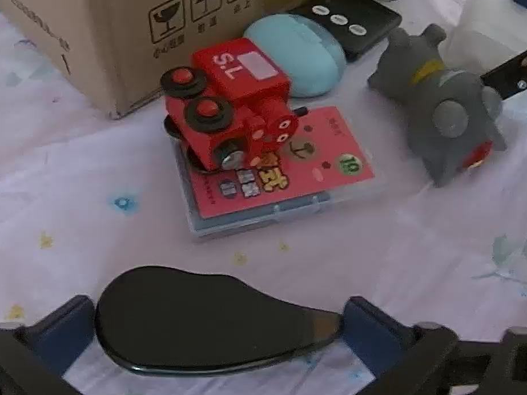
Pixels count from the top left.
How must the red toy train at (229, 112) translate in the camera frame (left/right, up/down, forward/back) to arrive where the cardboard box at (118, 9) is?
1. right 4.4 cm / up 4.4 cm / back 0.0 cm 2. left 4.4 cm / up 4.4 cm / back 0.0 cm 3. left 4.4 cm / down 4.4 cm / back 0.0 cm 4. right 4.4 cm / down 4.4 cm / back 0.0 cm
2. left 4.4 cm / up 4.4 cm / back 0.0 cm

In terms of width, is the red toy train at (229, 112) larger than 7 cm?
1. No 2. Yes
1. No

